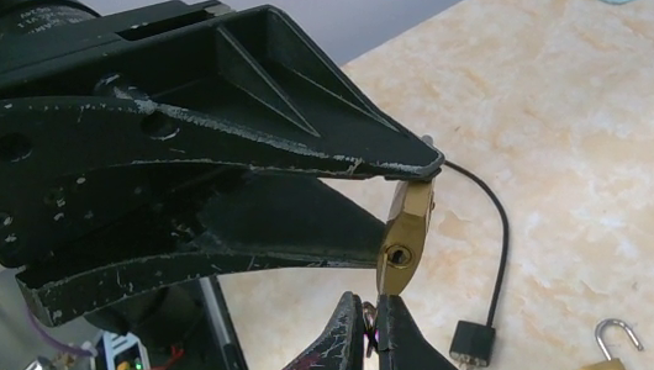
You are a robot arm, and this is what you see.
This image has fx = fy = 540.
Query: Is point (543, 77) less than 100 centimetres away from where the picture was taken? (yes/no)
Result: Yes.
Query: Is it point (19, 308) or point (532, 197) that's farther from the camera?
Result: Point (19, 308).
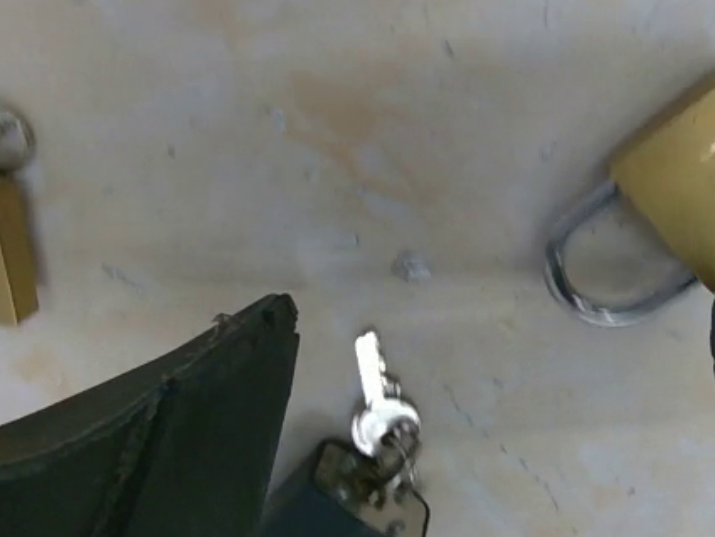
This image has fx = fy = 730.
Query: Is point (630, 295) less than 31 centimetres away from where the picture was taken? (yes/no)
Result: Yes.
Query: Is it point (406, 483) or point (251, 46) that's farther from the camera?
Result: Point (406, 483).
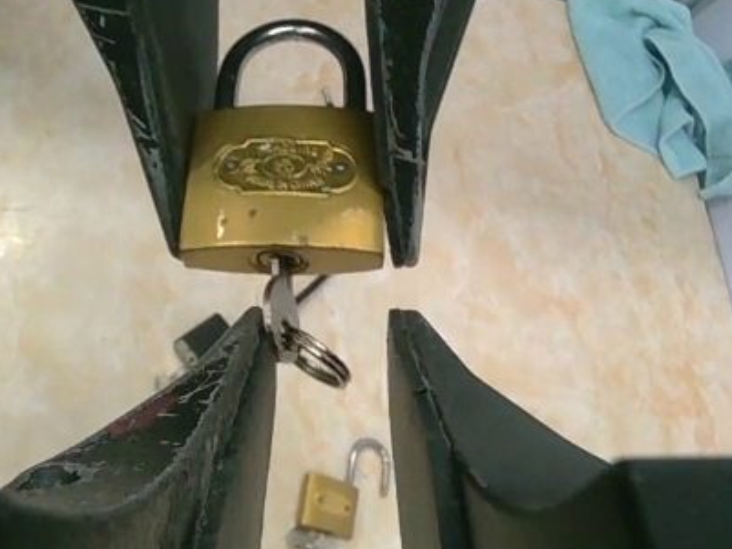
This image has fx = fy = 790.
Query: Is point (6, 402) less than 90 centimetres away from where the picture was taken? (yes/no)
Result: Yes.
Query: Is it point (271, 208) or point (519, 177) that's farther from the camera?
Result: Point (519, 177).
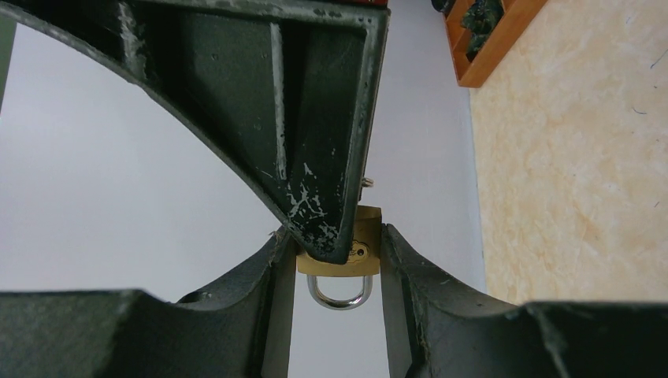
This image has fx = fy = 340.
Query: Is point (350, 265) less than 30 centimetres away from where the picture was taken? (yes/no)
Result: Yes.
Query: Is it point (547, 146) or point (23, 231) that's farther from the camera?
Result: Point (23, 231).
